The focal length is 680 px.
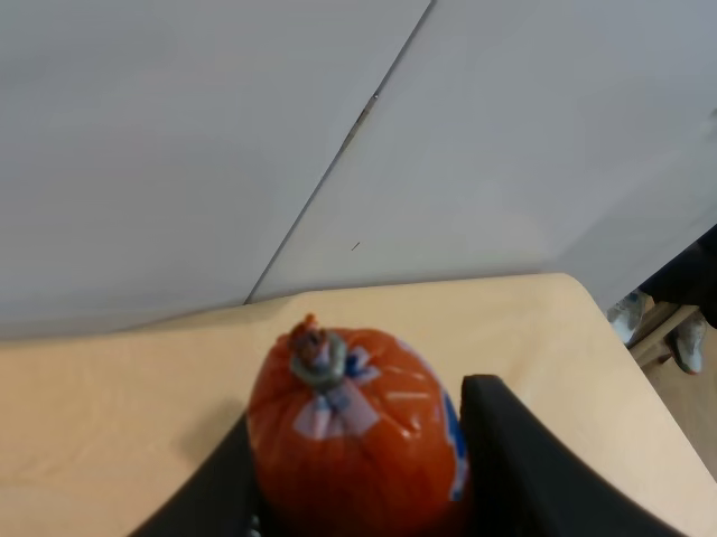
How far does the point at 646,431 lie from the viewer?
715 millimetres

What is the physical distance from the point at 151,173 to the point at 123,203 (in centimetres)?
2.8

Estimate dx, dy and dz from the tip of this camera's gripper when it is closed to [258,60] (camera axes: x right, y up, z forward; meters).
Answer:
(-0.059, 0.141, 0.250)

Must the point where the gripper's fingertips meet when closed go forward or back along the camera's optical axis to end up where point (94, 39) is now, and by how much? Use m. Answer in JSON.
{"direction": "forward", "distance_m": 0.197}

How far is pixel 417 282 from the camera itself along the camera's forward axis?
0.721 m

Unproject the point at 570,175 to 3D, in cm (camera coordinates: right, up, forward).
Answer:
(20.4, 9.3, 67.1)

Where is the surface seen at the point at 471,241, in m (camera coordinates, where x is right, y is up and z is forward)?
(0.111, 0.030, 0.696)

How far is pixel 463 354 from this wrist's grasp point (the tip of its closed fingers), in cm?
54.8

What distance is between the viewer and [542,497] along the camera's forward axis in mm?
80

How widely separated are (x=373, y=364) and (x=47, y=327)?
45.9cm

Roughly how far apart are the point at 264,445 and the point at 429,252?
0.592 metres

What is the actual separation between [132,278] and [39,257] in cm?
7.2

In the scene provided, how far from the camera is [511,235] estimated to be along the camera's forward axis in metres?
0.729

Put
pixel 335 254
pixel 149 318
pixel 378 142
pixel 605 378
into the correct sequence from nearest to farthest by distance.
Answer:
pixel 378 142, pixel 149 318, pixel 335 254, pixel 605 378

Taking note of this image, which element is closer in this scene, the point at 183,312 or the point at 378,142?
the point at 378,142

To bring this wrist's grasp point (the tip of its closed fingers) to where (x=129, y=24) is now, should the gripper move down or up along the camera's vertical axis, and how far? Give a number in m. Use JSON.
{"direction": "up", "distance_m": 0.141}

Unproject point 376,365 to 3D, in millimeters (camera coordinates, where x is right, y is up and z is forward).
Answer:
(2, -12, 88)

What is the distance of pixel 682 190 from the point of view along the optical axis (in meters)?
0.869

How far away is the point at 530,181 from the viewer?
642mm

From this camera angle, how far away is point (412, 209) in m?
0.585

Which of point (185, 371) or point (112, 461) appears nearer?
point (112, 461)

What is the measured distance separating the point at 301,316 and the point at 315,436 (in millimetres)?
507

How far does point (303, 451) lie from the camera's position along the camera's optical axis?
8.3 cm

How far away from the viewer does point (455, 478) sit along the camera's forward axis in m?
0.089

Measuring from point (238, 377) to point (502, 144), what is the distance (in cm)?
28.2

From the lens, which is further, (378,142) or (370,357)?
(378,142)

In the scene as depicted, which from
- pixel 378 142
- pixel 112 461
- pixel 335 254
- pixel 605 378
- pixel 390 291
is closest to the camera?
pixel 112 461
